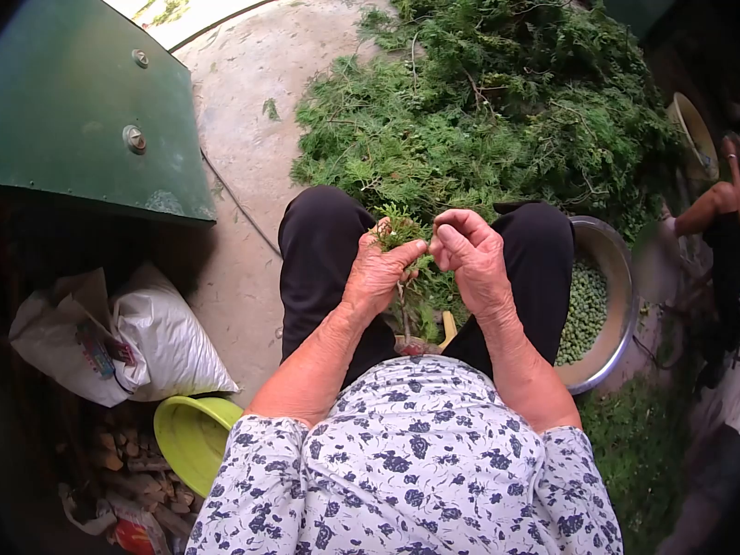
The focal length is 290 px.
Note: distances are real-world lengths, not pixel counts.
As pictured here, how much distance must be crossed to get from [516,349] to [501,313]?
4.8 cm

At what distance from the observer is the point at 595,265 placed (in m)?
0.667

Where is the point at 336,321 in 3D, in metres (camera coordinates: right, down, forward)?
(-0.037, 0.049, 0.311)

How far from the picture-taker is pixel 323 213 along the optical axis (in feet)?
1.035

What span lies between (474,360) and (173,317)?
29.85 inches

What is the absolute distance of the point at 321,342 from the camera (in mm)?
309

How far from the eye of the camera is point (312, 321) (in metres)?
0.332

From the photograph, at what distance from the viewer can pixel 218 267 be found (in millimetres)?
824

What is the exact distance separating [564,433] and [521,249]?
0.231 m

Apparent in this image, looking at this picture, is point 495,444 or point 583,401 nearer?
point 495,444

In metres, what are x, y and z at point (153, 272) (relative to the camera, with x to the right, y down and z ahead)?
(-0.703, -0.017, 0.729)

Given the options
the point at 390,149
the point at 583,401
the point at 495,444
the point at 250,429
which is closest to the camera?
the point at 495,444

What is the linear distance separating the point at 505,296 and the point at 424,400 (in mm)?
140

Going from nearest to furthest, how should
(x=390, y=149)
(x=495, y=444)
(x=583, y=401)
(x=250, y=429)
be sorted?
1. (x=495, y=444)
2. (x=250, y=429)
3. (x=390, y=149)
4. (x=583, y=401)

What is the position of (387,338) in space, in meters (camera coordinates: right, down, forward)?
(0.027, 0.093, 0.428)

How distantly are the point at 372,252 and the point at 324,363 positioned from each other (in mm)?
136

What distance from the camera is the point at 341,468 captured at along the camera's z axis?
0.199m

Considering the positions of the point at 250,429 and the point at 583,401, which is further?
the point at 583,401

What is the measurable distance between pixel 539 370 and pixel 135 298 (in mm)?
864

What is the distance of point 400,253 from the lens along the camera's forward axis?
12.72 inches

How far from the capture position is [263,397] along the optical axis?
295 mm

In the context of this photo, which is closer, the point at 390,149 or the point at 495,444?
the point at 495,444

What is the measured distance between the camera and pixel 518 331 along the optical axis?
0.283m
